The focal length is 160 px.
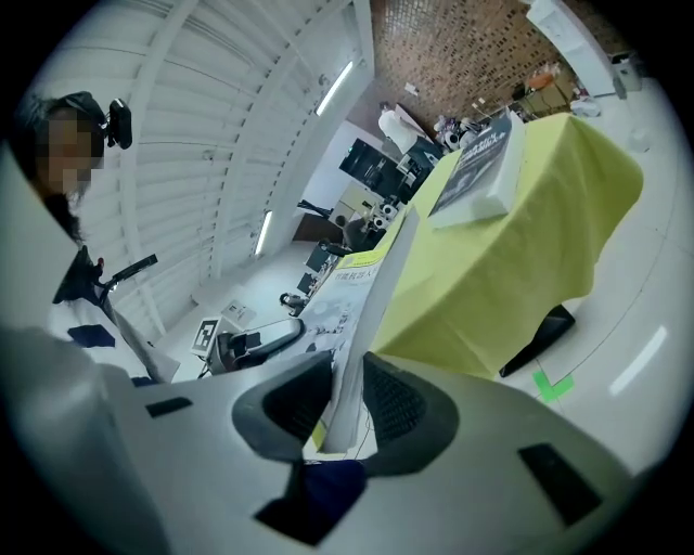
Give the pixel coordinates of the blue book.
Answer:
(477, 168)

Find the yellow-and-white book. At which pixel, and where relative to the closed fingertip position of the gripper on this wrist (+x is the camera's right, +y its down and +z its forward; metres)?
(374,302), offset (0.028, -0.038, 0.022)

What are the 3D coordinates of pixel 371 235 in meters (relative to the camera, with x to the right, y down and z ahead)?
(0.363, -0.754, 2.496)

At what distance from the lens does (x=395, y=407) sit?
77 mm

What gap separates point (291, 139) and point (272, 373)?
4255 mm

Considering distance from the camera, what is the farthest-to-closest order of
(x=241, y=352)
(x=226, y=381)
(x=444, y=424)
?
(x=241, y=352)
(x=226, y=381)
(x=444, y=424)

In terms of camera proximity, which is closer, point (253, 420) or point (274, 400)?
point (253, 420)

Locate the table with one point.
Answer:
[510, 270]

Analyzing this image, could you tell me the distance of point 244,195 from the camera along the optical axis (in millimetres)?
2740

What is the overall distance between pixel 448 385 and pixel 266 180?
420.2 cm

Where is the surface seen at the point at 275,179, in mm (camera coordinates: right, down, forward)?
(-1721, -2488, 3331)

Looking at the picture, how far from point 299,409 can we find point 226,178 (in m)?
3.309

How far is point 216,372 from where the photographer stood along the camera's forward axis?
175 millimetres

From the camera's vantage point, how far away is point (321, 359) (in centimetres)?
10.0

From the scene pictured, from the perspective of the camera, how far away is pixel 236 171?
215.5cm

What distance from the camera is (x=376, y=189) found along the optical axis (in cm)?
255.1

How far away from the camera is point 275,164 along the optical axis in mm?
2939

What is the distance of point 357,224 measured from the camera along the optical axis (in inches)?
96.31

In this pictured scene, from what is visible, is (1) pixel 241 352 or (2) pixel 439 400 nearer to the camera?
(2) pixel 439 400

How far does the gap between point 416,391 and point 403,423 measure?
2.5 cm
